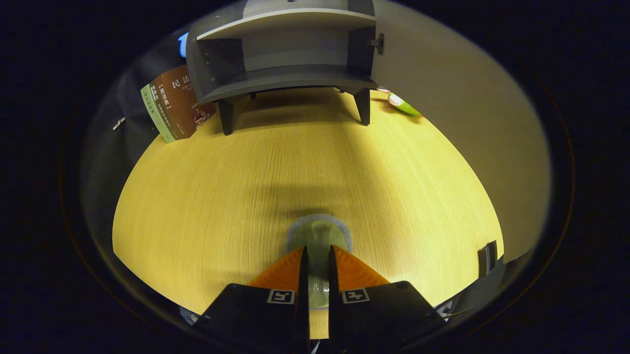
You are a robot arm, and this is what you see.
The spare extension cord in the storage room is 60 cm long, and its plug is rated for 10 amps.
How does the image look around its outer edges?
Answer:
The edges are black, with a rounded fisheye-style view in the middle.
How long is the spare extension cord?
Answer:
60 cm
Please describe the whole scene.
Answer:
A gripper with orange and black jaws reaches over a light wood-grain surface, with a clear, pale greenish object between its jaws. At the back stands a dark grey unit on short legs, with a brown and green printed item to its left and a small green and white object to its right. A plain wall runs along the right side.
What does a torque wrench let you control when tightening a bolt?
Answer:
The amount of torque applied
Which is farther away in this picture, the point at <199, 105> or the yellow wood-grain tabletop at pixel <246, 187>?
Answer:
the point at <199, 105>
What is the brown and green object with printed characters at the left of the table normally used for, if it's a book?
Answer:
Reading
